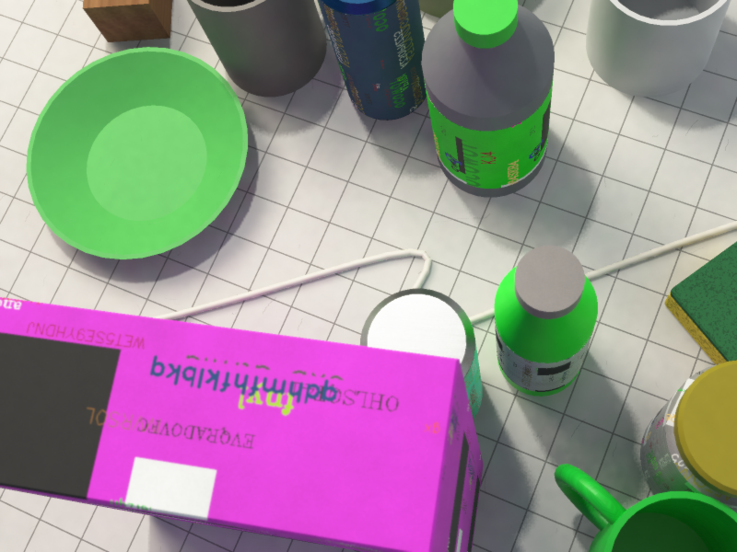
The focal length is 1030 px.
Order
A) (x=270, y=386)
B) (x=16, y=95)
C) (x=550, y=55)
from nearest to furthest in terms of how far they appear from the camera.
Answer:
(x=270, y=386), (x=550, y=55), (x=16, y=95)

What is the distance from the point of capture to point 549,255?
0.447 meters

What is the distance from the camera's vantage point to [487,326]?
1.973ft

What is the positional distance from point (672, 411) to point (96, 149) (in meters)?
0.396

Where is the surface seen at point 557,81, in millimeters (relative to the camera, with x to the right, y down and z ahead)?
(118, -121, 640)

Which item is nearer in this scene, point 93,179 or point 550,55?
point 550,55

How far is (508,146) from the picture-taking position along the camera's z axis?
0.554 metres

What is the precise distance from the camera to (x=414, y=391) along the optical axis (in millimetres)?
303

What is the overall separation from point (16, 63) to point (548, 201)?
0.369 m

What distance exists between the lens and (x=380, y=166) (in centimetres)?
63.9

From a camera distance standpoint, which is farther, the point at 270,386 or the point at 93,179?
the point at 93,179

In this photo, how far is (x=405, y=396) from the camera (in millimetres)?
303

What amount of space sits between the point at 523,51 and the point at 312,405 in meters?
0.261

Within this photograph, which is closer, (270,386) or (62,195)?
(270,386)

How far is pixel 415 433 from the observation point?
0.982 feet

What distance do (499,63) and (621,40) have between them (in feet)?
0.385

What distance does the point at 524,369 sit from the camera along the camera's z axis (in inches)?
20.58

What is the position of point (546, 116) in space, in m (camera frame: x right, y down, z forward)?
(0.097, -0.087, 0.560)

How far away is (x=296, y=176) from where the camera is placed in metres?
0.645

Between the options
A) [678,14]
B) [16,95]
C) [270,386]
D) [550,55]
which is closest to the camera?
[270,386]

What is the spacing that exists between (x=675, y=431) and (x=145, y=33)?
42.7cm

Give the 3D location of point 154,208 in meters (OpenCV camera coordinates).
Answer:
(-0.135, -0.043, 0.647)

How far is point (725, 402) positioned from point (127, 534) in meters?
0.342
